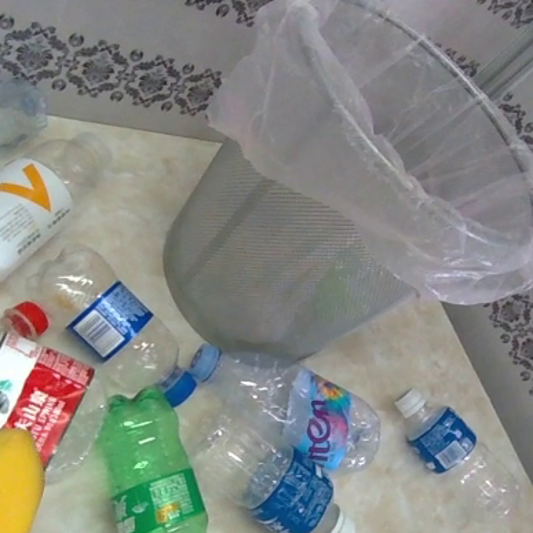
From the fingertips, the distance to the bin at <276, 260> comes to 34.9 cm.
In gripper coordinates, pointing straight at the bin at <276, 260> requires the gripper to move down.
